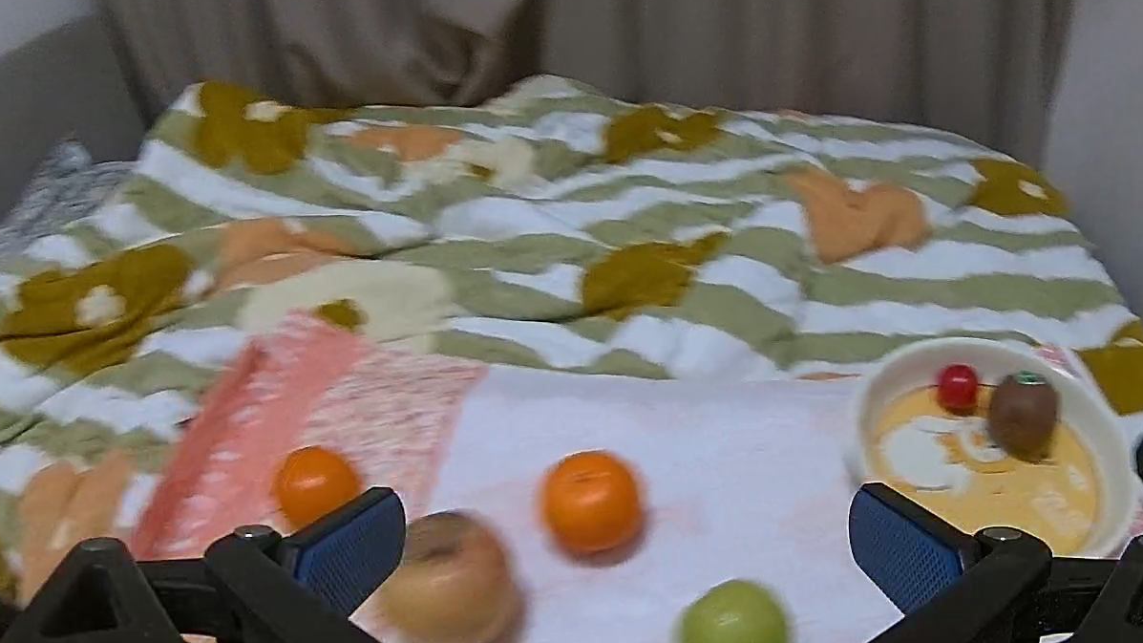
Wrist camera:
To get rid of the part of the plate @ 1105,431 with a single half-width crop, which side should I cut away, left or right?
=> right
Suppose the photo fades out column by column, beginning on the right. Is the plate @ 1105,431 gone before the middle of the picture?
=> yes
To carry the apple over to the green fruit @ 734,633, should the arm head toward the left side of the frame?
=> no
In a horizontally flipped copy of this image, which side of the green fruit @ 734,633 would the apple be on, right or left?
=> right
